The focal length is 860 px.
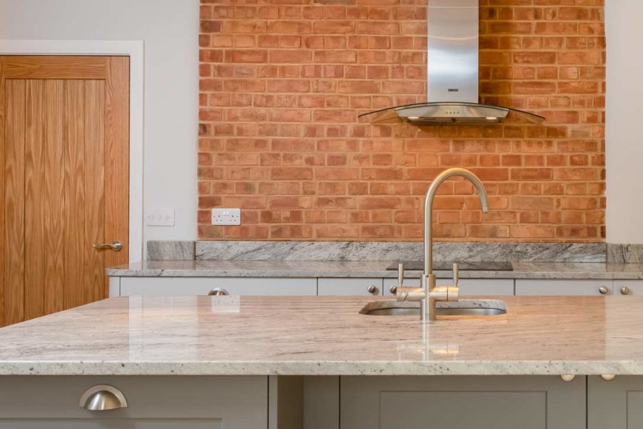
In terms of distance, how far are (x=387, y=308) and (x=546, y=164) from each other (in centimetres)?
213

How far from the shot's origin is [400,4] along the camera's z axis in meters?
4.49

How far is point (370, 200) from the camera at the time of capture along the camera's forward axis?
4554 mm

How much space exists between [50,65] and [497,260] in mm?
2533

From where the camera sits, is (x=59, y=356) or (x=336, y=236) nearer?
(x=59, y=356)

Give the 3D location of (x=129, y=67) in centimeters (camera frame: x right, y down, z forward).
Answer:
(-97, -77, 474)

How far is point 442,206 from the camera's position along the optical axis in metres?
4.43

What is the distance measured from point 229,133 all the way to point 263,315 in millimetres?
2515

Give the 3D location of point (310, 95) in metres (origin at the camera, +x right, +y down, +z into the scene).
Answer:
(-0.04, -0.63, 4.60)

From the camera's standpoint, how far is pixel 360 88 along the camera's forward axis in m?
4.54

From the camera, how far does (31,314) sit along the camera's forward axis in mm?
4821

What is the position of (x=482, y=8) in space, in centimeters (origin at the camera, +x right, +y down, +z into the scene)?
(84, -107, 439)

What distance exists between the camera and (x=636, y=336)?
1.81 meters

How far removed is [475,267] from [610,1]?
1.59 metres

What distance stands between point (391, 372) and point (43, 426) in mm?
703

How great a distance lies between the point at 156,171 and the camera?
187 inches

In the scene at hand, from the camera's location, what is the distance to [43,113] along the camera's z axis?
482cm

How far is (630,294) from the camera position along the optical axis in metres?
3.65

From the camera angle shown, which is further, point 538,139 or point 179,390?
point 538,139

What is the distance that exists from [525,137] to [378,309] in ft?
7.14

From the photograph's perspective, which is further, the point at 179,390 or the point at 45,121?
the point at 45,121
